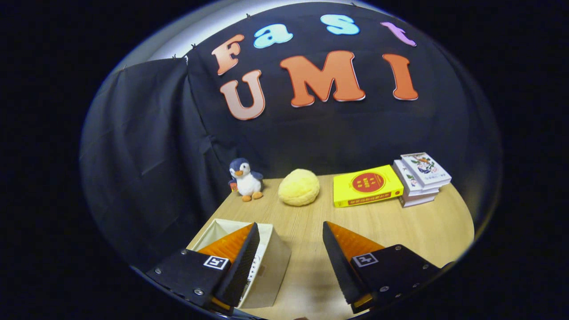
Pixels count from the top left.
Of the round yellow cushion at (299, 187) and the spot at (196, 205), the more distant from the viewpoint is the spot at (196, 205).
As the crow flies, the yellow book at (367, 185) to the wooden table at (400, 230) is 23.5 cm.
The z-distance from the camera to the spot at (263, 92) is 67.0 cm.
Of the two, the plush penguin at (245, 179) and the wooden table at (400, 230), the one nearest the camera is the wooden table.
